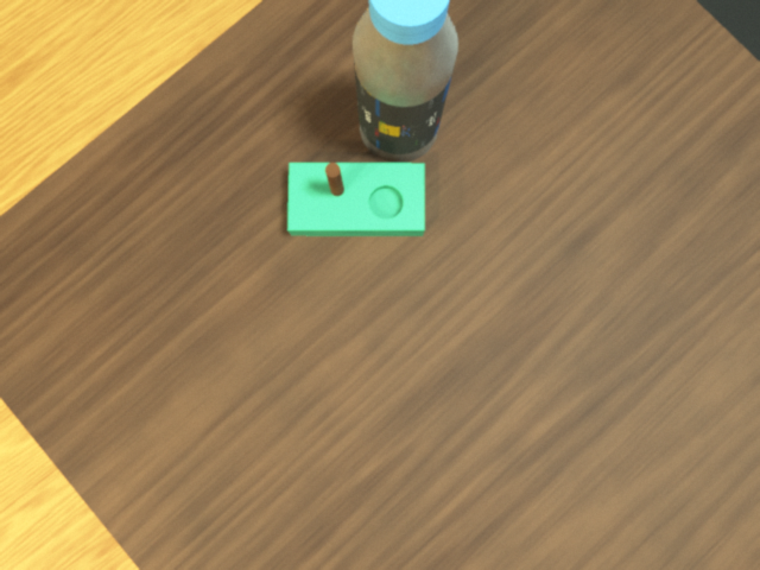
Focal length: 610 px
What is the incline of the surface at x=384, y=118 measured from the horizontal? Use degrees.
90
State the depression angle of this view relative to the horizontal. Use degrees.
83
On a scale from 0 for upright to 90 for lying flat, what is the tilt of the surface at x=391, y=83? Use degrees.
20
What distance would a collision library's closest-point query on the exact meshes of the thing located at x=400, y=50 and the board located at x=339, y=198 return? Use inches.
0.2
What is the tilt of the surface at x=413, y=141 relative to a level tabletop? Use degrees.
90
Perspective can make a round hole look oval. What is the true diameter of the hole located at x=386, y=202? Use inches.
0.7
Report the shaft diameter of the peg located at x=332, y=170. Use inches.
0.3
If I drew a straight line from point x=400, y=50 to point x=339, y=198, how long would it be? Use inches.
4.2
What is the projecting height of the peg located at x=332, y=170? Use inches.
1.3
